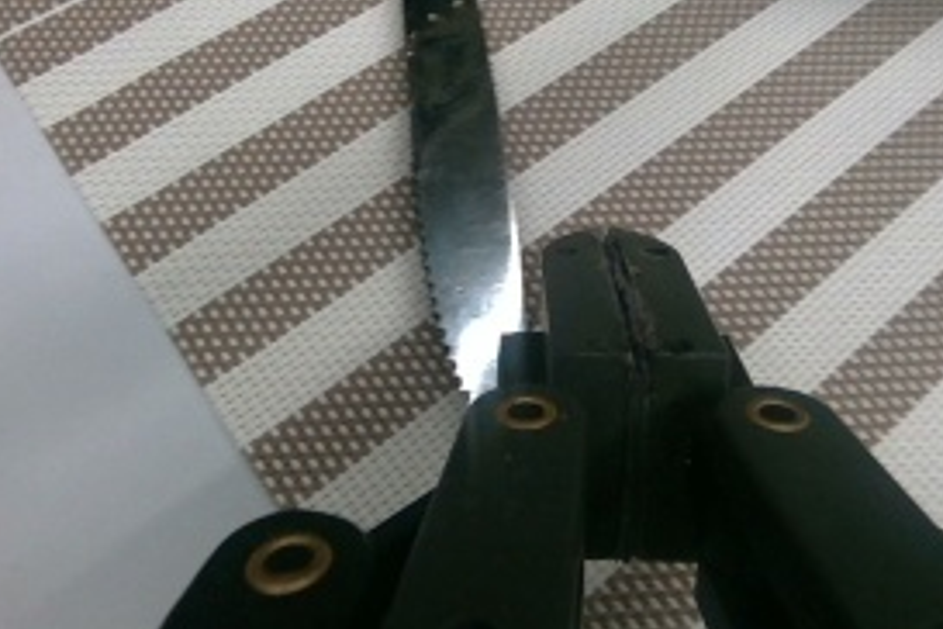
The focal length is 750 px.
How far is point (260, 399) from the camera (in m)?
0.11
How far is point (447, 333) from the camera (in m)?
0.11
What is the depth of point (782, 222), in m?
0.12
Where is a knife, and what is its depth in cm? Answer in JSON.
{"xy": [464, 177], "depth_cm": 12.2}
